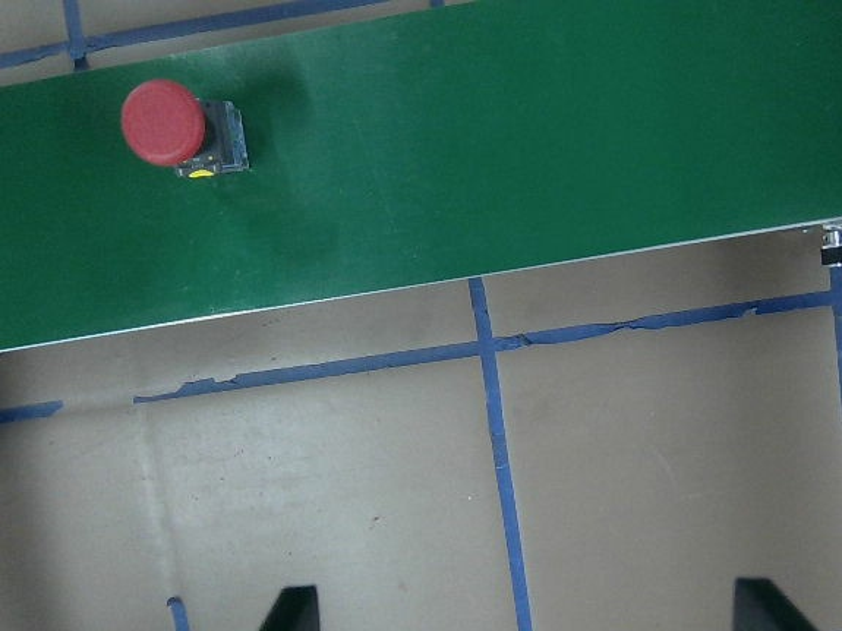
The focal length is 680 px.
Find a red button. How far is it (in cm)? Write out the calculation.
Position in the image: (161, 116)
Endpoints: (163, 79), (163, 164)
Size in pixels = 164 - 79 = 85 px
Physical size ≈ 4.1 cm
Depth = focal length * physical size / size in pixels = 680 * 4.1 / 85 = 32.8 cm
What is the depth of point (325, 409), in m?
0.471
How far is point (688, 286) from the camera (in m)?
0.453
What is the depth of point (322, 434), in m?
0.473
